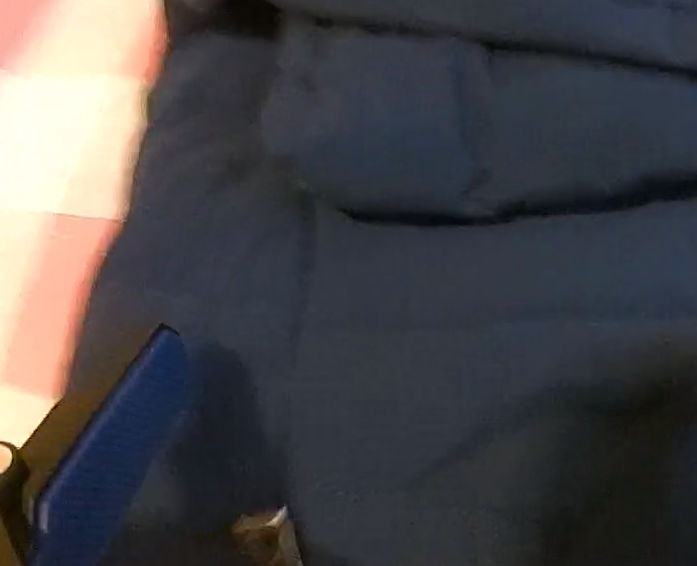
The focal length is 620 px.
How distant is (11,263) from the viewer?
0.579 feet

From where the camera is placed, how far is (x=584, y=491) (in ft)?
0.34

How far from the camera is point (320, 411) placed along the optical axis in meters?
0.12

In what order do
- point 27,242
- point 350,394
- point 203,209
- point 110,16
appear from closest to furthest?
1. point 350,394
2. point 203,209
3. point 27,242
4. point 110,16

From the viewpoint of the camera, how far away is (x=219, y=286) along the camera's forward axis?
138 millimetres

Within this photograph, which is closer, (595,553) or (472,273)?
(595,553)

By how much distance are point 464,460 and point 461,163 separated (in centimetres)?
6.2

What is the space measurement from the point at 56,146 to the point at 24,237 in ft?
0.12

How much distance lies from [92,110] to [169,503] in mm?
142

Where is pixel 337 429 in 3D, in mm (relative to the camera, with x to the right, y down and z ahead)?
(-3, 29, 121)

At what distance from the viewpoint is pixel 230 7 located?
167mm

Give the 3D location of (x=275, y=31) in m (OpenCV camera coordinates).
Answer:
(-0.022, -0.070, 0.165)

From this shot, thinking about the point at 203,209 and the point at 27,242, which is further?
the point at 27,242

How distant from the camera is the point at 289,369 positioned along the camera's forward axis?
12.8cm

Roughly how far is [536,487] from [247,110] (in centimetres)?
11.5

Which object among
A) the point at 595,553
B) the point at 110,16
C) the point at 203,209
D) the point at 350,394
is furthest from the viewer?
the point at 110,16

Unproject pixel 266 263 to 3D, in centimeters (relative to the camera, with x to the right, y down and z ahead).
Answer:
(-1.8, -0.4, 13.9)

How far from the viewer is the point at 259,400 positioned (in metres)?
0.13

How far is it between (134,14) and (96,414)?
0.19 meters

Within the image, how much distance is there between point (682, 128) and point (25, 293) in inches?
7.18

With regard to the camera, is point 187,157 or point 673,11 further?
point 187,157

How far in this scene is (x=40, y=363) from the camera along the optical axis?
6.31 inches

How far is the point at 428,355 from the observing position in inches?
4.81
